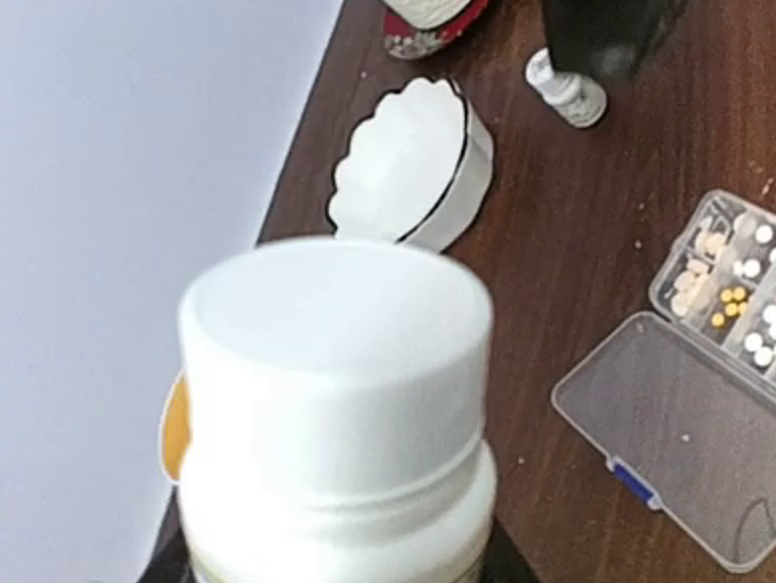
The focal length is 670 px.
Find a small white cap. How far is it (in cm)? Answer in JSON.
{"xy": [338, 354], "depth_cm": 5.1}
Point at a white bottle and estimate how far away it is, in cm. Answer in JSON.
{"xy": [338, 470], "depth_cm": 5.0}
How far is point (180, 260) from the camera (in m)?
0.67
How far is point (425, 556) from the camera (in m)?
0.05
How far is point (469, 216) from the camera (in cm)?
43.5
